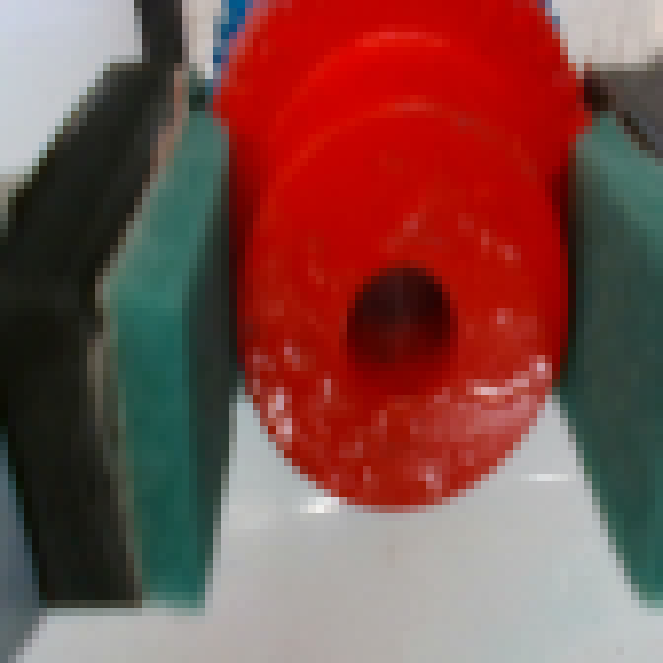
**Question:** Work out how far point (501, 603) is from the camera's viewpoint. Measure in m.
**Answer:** Its depth is about 0.411m.

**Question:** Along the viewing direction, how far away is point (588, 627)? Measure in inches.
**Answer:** 16.3in.

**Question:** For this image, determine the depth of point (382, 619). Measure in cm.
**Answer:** Approximately 41.4cm.

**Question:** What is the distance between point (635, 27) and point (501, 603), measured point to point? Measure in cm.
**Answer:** About 41.3cm.

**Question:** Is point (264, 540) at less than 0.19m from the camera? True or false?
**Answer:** False.

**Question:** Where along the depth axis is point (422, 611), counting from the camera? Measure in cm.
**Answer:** It's about 41.3cm away.

